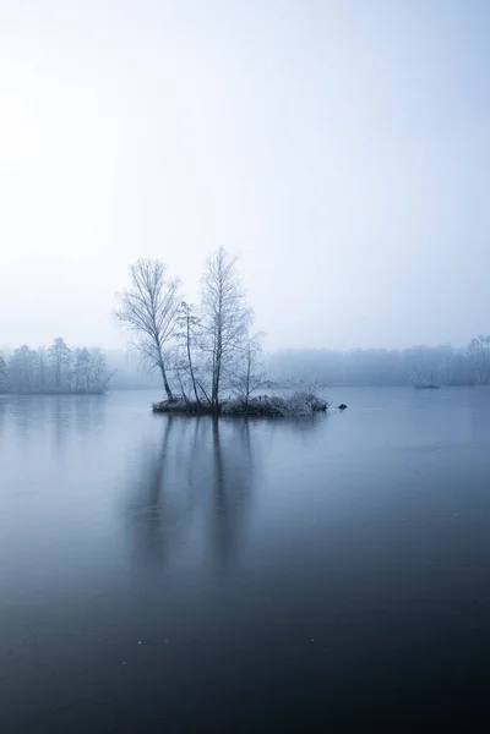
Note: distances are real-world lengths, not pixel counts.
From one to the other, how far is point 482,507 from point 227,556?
16.1 ft

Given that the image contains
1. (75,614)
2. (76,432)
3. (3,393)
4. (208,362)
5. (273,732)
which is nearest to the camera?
(273,732)

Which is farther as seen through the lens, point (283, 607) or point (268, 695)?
point (283, 607)

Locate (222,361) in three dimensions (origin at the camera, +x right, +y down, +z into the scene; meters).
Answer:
(-1.49, -0.36, 29.45)

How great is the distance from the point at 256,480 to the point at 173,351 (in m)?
22.2

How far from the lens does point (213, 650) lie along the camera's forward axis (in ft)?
12.2

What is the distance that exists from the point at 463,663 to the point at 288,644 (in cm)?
139

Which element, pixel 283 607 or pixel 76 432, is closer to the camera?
pixel 283 607

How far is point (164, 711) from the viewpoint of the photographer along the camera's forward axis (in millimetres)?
3055

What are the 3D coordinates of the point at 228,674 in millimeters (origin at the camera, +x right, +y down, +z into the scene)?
(-126, 2347, 3420)

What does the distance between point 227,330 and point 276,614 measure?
1013 inches

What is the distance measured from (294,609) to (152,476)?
708cm

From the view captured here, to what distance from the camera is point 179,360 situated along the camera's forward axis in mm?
30547

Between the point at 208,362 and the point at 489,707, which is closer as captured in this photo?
the point at 489,707

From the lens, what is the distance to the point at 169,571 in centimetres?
534

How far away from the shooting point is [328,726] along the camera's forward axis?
9.62ft

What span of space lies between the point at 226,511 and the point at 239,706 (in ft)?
15.6

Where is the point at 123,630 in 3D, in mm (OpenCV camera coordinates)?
(-1101, 2384, 4055)

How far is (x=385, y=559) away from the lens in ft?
18.7

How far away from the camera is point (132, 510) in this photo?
794 cm

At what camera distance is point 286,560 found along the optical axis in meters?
5.66

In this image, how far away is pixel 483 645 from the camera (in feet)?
12.5

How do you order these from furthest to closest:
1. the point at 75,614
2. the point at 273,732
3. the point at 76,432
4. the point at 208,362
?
the point at 208,362
the point at 76,432
the point at 75,614
the point at 273,732
